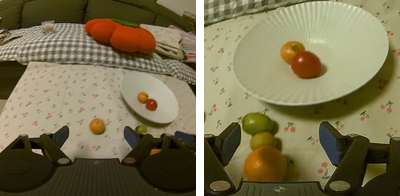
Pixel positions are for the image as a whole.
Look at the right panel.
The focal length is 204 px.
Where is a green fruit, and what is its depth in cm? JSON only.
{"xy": [258, 123], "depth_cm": 22.2}
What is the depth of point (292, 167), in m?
0.196
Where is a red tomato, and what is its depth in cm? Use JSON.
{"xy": [305, 65], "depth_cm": 25.2}
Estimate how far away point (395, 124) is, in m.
0.192
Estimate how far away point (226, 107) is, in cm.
27.7
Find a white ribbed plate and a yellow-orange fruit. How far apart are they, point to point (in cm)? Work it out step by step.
White ribbed plate: at (361, 25), depth ≈ 27.3 cm
Yellow-orange fruit: at (292, 50), depth ≈ 27.7 cm
Offset in the image plane ≈ 10.9 cm
Depth offset = 27.7 − 27.3 = 0.4 cm
Total distance = √(offset in the image plane² + depth offset²) = √(10.9² + 0.4²) = 10.9 cm
